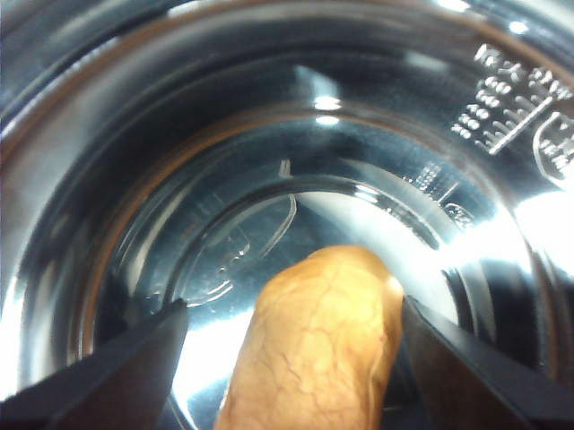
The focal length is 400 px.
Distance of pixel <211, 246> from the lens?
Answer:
Depth: 19 centimeters.
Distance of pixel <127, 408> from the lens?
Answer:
Depth: 9 centimeters.
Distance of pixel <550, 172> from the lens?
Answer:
Depth: 13 centimeters.
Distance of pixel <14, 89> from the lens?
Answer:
Depth: 11 centimeters.
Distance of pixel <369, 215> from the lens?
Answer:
Depth: 19 centimeters.
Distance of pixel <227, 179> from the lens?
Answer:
Depth: 18 centimeters.
